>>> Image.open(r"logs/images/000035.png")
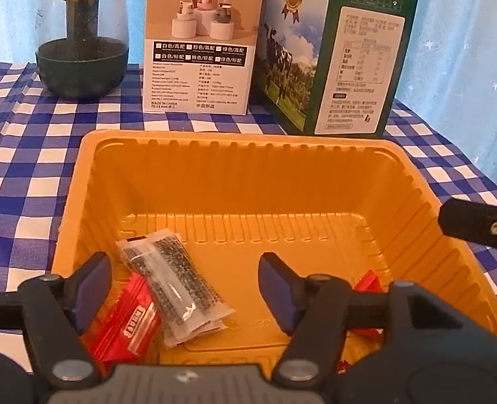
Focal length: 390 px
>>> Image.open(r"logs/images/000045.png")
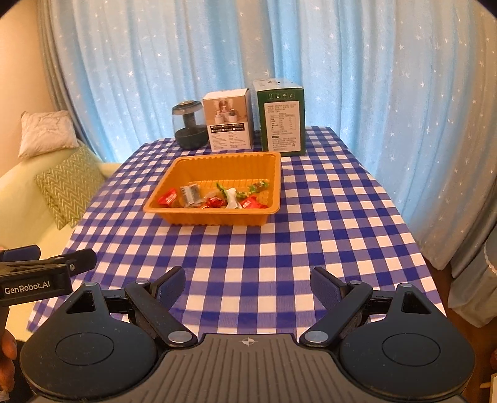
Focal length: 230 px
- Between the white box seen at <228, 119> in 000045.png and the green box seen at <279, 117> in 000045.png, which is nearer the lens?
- the green box
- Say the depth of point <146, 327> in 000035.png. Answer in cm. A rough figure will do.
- Looks like 18cm.
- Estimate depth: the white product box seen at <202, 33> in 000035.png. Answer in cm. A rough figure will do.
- Estimated at 41cm.
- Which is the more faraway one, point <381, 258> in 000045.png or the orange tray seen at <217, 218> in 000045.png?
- The orange tray seen at <217, 218> in 000045.png is further away.
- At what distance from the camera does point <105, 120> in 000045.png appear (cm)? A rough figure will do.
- It's about 119cm away.
